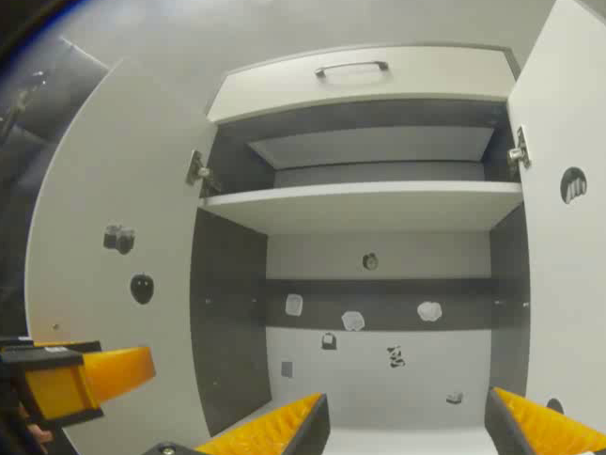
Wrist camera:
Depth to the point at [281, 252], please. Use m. 0.688 m
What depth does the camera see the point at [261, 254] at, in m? 0.670 m
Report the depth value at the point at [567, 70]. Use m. 0.154 m
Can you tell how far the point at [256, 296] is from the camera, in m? 0.629 m
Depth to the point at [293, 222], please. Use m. 0.560 m
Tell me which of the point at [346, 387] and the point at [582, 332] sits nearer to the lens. the point at [582, 332]
